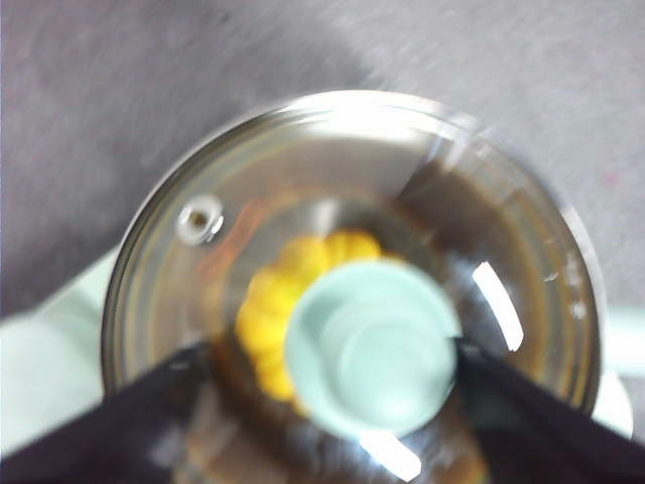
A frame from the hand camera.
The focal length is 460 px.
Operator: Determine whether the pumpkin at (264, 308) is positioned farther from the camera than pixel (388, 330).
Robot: yes
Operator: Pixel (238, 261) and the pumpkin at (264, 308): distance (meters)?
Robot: approx. 0.022 m
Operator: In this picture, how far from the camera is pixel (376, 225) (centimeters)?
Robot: approx. 16.6 cm
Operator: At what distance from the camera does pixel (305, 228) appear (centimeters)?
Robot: approx. 16.6 cm
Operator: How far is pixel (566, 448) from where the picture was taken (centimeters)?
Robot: approx. 7.2 cm
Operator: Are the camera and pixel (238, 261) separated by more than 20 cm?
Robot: no
